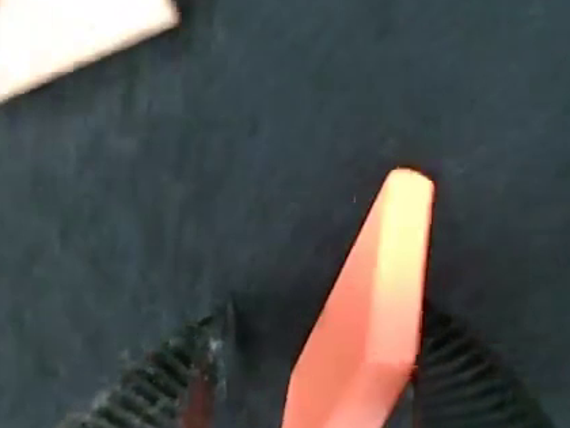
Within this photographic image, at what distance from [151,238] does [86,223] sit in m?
0.012

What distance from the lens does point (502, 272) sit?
119 mm

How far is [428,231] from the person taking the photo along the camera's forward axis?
107 mm

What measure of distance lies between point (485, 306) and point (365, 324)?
3.3 centimetres

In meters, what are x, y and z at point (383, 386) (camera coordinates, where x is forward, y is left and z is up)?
(0.098, -0.016, -0.028)

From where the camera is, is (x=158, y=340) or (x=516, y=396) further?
(x=158, y=340)

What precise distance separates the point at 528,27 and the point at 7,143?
0.090m

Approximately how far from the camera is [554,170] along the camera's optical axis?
0.368 ft

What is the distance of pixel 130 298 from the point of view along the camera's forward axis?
4.64 inches

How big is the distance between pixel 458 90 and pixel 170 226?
5.6 cm

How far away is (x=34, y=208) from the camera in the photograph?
111 mm

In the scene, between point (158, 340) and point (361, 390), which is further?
point (158, 340)

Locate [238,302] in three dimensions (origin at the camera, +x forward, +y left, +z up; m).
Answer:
(0.119, 0.009, -0.017)

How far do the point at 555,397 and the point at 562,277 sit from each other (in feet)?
0.092

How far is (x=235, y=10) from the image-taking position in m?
0.100

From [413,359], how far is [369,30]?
0.178 feet

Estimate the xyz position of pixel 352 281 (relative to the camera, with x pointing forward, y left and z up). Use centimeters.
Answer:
(11.0, -1.2, -1.2)

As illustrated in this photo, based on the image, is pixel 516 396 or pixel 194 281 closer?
pixel 516 396

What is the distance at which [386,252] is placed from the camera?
0.103 m

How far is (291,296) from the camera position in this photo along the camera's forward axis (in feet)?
0.390

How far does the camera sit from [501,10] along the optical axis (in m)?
0.102
